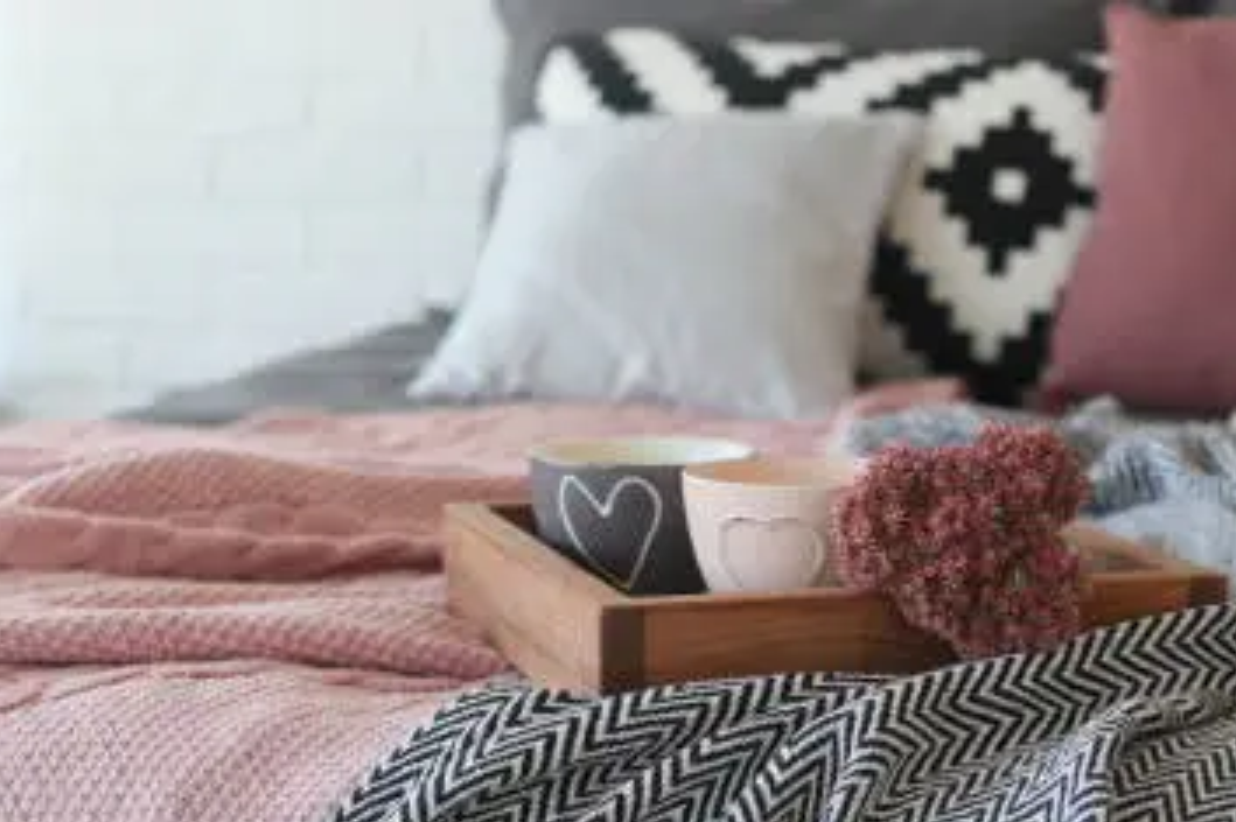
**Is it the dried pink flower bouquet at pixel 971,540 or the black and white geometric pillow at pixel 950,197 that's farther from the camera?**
black and white geometric pillow

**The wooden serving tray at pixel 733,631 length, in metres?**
0.41

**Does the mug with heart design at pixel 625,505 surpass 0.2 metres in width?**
no

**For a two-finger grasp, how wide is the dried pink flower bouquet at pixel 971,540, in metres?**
0.13

